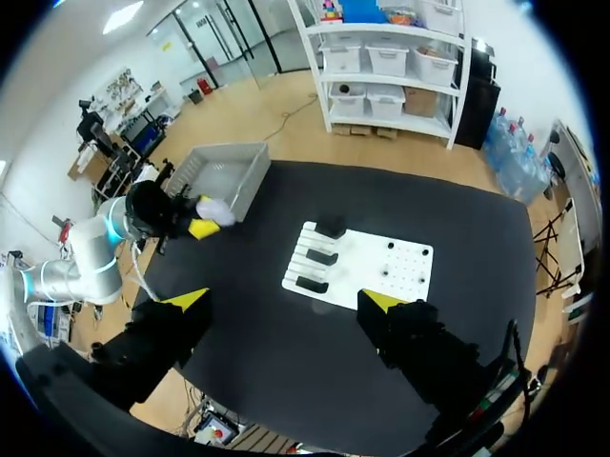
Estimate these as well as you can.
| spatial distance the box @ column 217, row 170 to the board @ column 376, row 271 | 60 centimeters |
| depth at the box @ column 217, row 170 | 67 centimeters |
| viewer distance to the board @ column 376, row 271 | 36 centimeters |
